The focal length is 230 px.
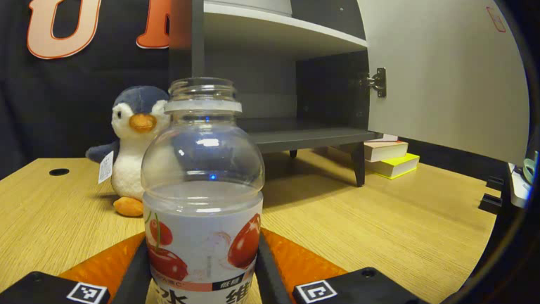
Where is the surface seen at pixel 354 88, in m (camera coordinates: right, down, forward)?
(0.197, -0.149, 0.459)

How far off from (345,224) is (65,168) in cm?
68.5

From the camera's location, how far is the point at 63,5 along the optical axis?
344mm

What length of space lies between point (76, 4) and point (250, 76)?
668mm

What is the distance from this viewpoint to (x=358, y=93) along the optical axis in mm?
453

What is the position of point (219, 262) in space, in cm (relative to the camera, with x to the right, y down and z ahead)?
(-2.0, 6.0, 9.5)

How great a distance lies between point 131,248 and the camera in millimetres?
101

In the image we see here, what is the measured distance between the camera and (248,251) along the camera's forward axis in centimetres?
10.7

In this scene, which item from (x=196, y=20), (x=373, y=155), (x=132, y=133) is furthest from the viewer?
(x=373, y=155)

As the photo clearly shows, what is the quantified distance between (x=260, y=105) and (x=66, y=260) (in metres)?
0.565

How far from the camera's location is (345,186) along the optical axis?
49.0 cm

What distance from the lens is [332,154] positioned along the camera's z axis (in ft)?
2.284

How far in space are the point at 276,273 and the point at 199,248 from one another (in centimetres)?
4.1

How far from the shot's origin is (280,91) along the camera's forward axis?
608mm

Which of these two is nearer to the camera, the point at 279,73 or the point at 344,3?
the point at 344,3

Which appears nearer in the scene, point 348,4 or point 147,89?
point 147,89

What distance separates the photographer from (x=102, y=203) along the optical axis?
30.9 centimetres

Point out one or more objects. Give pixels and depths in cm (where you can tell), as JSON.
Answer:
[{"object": "clear bottle", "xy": [202, 207]}, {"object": "table", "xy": [33, 213], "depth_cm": 20.2}, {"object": "plush penguin", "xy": [135, 146], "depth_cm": 30.2}, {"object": "grey cabinet", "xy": [272, 34], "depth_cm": 34.2}]
